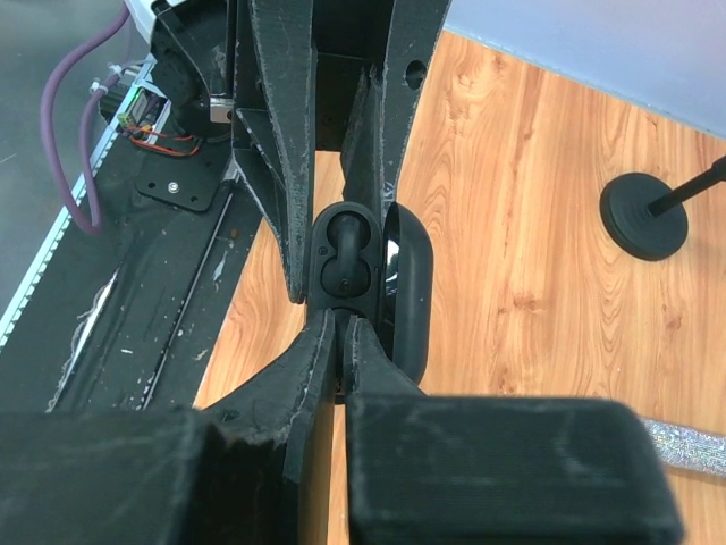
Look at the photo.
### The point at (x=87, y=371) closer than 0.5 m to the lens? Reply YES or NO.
YES

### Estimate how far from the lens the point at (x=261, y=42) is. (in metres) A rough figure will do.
roughly 0.15 m

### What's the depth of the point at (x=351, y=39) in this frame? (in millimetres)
roughly 177 mm

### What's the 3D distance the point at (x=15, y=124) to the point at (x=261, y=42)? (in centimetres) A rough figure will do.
roughly 42 cm

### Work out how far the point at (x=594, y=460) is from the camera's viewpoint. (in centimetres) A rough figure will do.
roughly 3 cm

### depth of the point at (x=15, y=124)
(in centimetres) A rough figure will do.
roughly 44 cm

